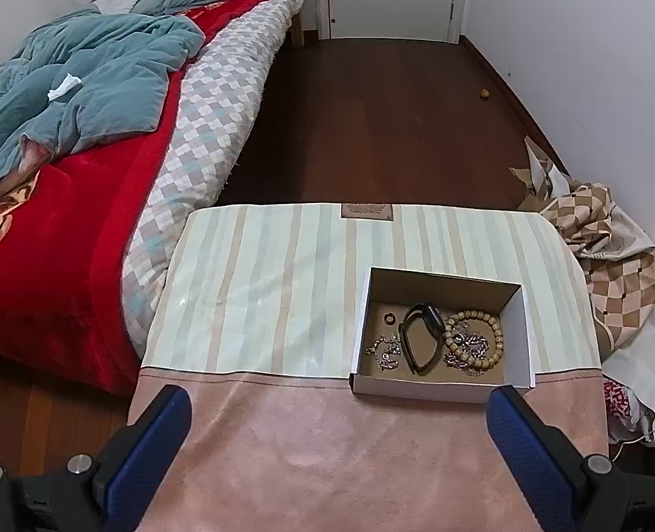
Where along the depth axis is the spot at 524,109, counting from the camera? 1348mm
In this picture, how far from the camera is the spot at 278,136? 1359mm
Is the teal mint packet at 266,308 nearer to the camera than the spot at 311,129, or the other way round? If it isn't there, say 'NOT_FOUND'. NOT_FOUND
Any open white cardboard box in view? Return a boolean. true
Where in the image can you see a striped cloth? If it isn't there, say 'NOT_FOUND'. 275,283
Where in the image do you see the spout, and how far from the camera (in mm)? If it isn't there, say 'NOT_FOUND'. NOT_FOUND
